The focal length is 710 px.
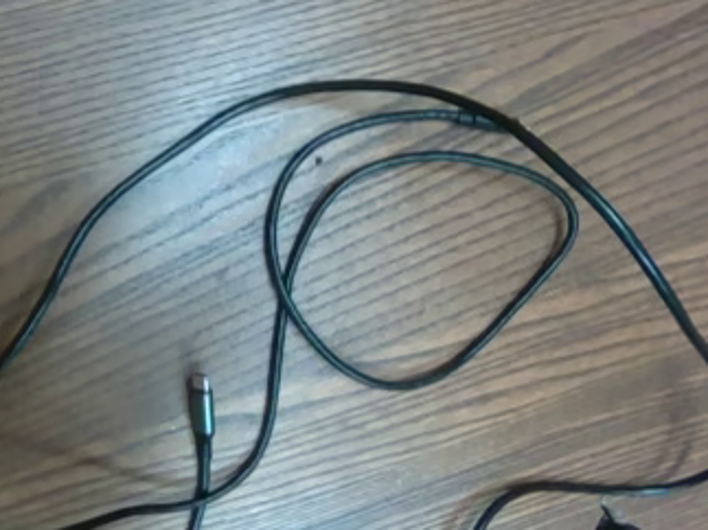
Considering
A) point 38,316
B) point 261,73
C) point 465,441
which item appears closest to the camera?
point 38,316

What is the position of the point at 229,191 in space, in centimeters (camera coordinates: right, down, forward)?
(-5.8, -3.4, 32.5)

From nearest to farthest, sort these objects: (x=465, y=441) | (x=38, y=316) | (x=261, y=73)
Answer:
1. (x=38, y=316)
2. (x=261, y=73)
3. (x=465, y=441)

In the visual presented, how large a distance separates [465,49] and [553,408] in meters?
0.186

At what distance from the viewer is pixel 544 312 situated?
0.377 metres

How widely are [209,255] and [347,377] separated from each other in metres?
0.090

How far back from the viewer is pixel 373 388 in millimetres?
352

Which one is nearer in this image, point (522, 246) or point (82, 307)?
point (82, 307)

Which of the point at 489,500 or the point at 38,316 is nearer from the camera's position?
the point at 38,316

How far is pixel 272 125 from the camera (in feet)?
1.081

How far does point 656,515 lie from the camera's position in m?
0.405

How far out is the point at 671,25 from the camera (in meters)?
0.389

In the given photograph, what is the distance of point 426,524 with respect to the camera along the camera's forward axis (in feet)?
1.196

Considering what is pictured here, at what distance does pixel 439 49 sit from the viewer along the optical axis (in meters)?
0.352

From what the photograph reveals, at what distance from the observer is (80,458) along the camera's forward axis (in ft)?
1.017

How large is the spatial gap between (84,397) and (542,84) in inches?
10.49

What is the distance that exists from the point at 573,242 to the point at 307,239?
0.137 metres

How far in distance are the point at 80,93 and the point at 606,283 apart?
0.902 feet

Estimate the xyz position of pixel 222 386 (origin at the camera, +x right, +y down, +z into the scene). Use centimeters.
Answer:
(-6.2, 5.7, 32.9)

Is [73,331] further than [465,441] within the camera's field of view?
No

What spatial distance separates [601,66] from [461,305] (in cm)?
13.8

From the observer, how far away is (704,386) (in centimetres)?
40.9

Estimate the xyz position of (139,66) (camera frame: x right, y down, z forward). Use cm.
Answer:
(-9.6, -8.8, 31.0)
